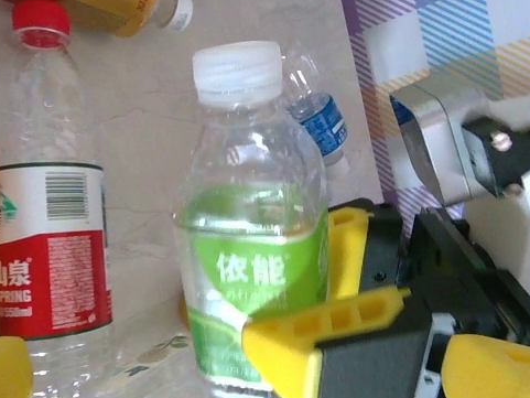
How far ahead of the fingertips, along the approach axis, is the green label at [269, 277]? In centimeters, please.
6.2 cm.

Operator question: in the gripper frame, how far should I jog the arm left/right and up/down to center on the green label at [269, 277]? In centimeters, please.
Right by 1.3 cm, then down by 2.4 cm.

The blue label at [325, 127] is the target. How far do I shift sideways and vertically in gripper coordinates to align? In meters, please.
Right by 0.094 m, then down by 0.057 m.

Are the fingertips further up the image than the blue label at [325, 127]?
No.

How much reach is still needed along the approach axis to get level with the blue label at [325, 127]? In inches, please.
14.0 in.

